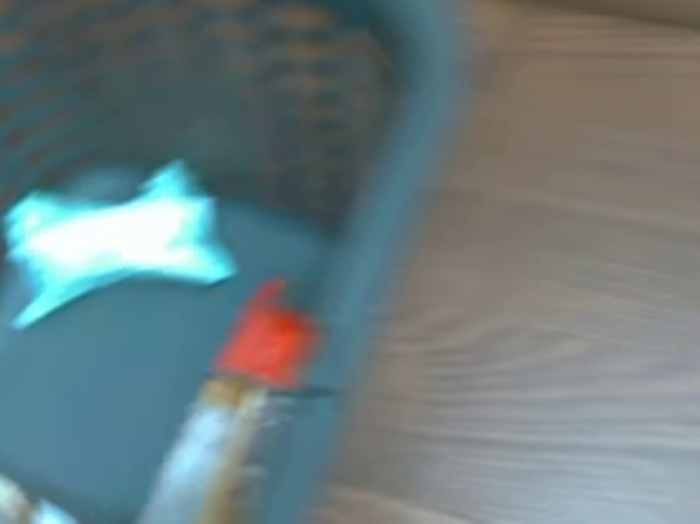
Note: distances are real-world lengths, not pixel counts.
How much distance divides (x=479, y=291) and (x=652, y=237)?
0.12 metres

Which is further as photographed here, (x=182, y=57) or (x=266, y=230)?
(x=266, y=230)

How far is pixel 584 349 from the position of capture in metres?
0.53

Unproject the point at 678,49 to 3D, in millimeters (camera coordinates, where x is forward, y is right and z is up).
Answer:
(600, 244, 158)

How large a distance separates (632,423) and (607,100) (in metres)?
0.23

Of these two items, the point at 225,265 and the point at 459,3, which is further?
the point at 459,3

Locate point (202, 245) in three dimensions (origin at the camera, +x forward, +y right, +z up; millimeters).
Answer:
(520, -92, 11)

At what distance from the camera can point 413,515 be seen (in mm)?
501

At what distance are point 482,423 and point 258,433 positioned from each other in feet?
0.49

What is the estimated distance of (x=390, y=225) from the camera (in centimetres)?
26.3

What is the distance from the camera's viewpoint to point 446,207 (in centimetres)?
57.1

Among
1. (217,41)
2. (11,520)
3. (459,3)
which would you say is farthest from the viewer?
(459,3)

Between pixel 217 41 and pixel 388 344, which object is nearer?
pixel 217 41

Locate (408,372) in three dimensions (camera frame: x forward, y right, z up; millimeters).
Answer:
(532, 38, -70)

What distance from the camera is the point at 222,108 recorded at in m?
0.46

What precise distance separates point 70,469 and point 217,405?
0.10m

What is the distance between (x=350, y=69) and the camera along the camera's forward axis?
364mm

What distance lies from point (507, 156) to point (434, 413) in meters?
0.19

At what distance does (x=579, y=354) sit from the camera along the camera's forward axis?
1.731 ft

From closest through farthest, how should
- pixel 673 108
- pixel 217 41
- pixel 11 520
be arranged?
pixel 217 41
pixel 11 520
pixel 673 108

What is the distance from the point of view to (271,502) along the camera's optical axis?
0.789 feet

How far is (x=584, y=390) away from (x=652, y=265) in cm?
9.8

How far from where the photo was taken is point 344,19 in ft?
1.10
